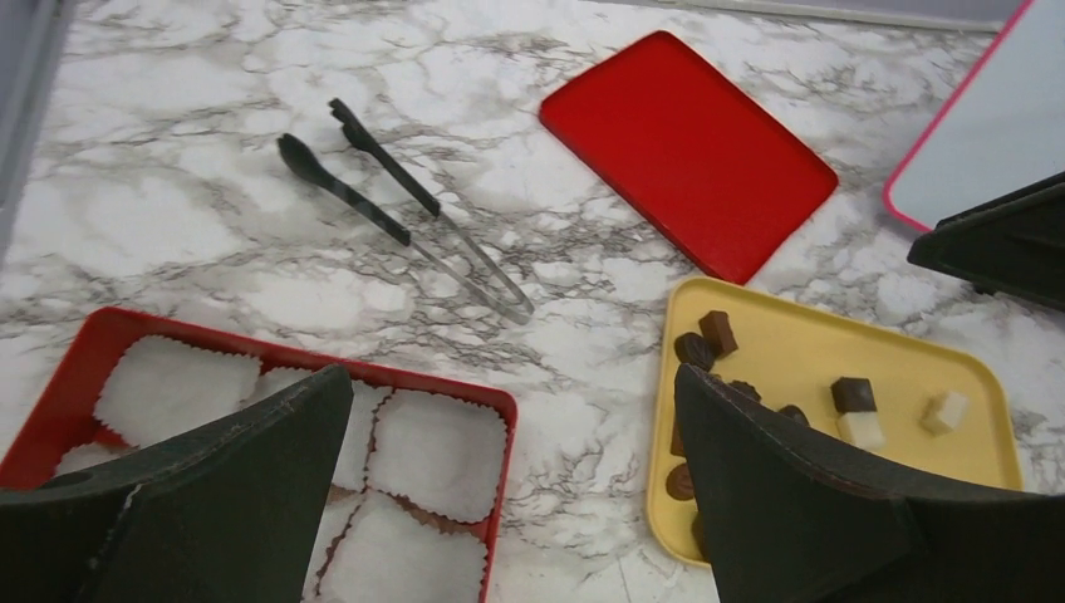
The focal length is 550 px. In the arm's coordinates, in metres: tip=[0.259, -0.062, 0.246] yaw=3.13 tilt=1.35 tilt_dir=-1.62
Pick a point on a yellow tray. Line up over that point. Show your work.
Yellow tray: pixel (808, 346)
Spot straight below the gripper: (459, 497)
Offset right in the image: about 0.284 m
Offset up in the image: about 0.126 m
Image right, in the arm's axes = (cos(yaw), sin(yaw)) = (cos(3.13), sin(3.13)) = (-1.000, 0.012)
Image up, in the arm's axes = (-sin(yaw), cos(yaw)) = (-0.012, -1.000)
Move = offset right * image right + offset up * image up = 0.284 * (-1.000, 0.012) + 0.126 * (-0.012, -1.000) = (-0.286, -0.123) m
Goal = tip + move = (0.259, -0.062) + (-0.286, -0.123) = (-0.027, -0.185) m
Length of the move = sqrt((-0.286)^2 + (-0.123)^2) = 0.311 m
Lined up before moving (within 0.02 m)? 0.311 >= 0.02, so no
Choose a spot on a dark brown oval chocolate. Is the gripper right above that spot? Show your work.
Dark brown oval chocolate: pixel (693, 351)
Spot straight below the gripper: (459, 497)
Offset right in the image: about 0.171 m
Offset up in the image: about 0.108 m
Image right, in the arm's axes = (cos(yaw), sin(yaw)) = (cos(3.13), sin(3.13)) = (-1.000, 0.012)
Image up, in the arm's axes = (-sin(yaw), cos(yaw)) = (-0.012, -1.000)
Move = offset right * image right + offset up * image up = 0.171 * (-1.000, 0.012) + 0.108 * (-0.012, -1.000) = (-0.172, -0.106) m
Goal = tip + move = (0.259, -0.062) + (-0.172, -0.106) = (0.087, -0.168) m
Length of the move = sqrt((-0.172)^2 + (-0.106)^2) = 0.202 m
Lined up (within 0.02 m)? 0.202 >= 0.02, so no
